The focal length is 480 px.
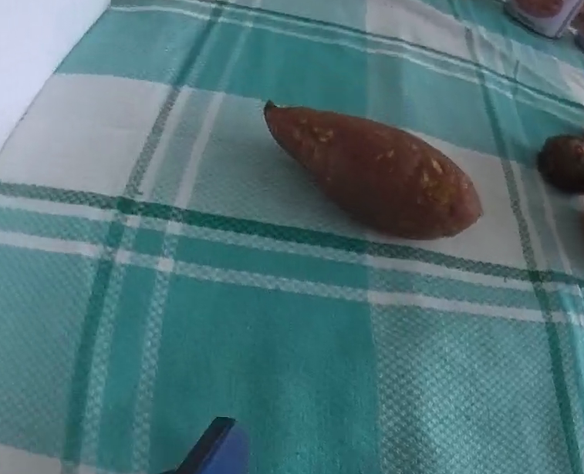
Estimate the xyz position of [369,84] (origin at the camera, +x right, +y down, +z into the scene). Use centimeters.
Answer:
(4.0, -8.6, 25.7)

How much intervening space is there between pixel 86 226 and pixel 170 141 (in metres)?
0.06

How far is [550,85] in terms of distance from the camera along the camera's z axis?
0.32m

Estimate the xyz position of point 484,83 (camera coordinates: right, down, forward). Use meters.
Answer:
(0.122, -0.106, 0.289)

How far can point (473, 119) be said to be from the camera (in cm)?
26.0

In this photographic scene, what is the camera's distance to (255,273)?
173mm

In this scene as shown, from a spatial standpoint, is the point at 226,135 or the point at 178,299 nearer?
the point at 178,299

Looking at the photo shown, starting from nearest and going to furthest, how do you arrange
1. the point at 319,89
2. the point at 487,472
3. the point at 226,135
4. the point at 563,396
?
the point at 487,472
the point at 563,396
the point at 226,135
the point at 319,89

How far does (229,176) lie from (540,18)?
347 millimetres

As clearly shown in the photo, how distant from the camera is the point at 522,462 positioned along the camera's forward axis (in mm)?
144

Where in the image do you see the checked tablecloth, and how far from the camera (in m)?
(461, 401), 0.155 m

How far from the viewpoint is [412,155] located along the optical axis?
17.1cm

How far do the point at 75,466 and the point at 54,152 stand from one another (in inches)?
5.08

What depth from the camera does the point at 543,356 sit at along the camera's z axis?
170mm

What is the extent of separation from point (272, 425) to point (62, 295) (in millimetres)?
85

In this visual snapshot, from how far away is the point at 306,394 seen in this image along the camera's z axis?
0.15 m

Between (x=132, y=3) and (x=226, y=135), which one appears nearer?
(x=226, y=135)

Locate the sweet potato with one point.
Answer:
(373, 173)

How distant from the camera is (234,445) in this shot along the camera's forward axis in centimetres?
10.8
